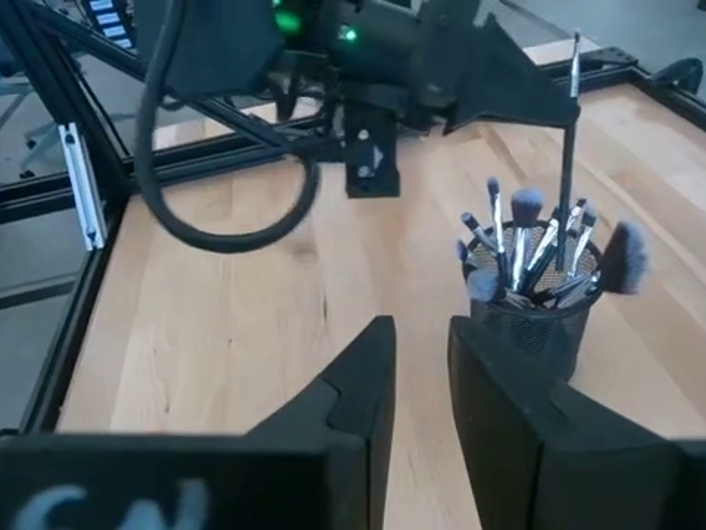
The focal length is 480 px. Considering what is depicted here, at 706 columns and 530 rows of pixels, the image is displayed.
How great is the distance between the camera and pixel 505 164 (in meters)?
0.568

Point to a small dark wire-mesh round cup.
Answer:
(533,312)

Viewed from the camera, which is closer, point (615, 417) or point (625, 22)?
point (615, 417)

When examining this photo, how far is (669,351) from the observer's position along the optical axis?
13.90 inches

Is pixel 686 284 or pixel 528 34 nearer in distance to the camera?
pixel 686 284

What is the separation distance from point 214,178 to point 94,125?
0.152 metres

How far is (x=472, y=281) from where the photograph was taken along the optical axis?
0.916 ft

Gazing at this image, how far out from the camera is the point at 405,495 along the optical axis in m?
0.311

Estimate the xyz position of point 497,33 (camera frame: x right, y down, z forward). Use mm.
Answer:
(76, -122, 246)

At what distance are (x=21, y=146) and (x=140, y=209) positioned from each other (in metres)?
2.867

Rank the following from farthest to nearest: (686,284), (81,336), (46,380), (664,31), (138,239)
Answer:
1. (664,31)
2. (138,239)
3. (81,336)
4. (46,380)
5. (686,284)

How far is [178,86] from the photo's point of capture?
0.211m

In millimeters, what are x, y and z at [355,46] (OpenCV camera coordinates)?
(2, -114, 250)

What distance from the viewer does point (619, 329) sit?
14.76 inches

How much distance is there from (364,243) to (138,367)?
9.49 inches

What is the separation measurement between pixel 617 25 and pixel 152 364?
3.846 meters

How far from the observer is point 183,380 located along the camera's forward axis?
411 millimetres

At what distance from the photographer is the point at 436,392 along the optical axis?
1.189 feet
